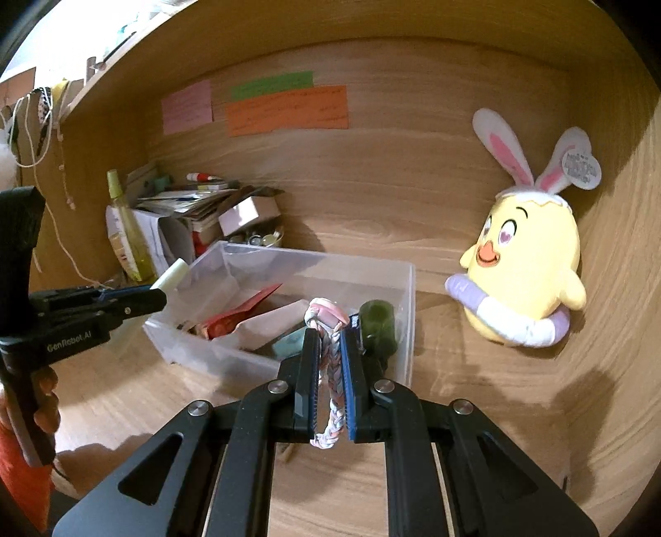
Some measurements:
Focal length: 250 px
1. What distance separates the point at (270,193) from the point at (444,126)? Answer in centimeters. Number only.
27.9
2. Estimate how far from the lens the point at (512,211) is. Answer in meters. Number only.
0.203
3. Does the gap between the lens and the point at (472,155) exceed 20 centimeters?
Yes
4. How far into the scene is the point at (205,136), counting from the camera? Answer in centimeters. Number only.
38.1
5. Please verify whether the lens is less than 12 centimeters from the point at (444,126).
No
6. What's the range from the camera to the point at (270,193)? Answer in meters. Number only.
0.389
